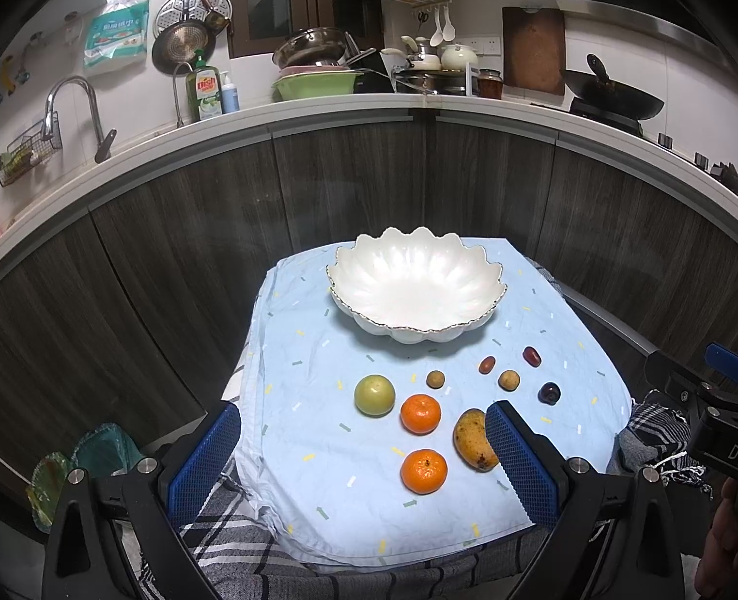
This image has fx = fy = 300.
Given the plaid blanket at pixel (250, 545) and the dark plum at pixel (548, 393), return the one closer to the camera.
a. the plaid blanket b. the dark plum

a

Tell me the distance between the green apple at pixel (375, 394) and the yellow mango at pixel (474, 447).
a. 5 inches b. 9 inches

a

Does the camera see the light blue cloth at pixel (317, 473) from a shorter distance than point (362, 301)?
a. Yes b. No

a

Compare the depth of the green apple at pixel (375, 394) and the yellow mango at pixel (474, 447); which is closer to the camera?
a. the green apple b. the yellow mango

b

Judging from the image, how far is the plaid blanket at pixel (250, 545) from the light blue cloth at pixel (317, 473)?
a. 3 inches b. 2 inches c. 7 inches d. 4 inches

d

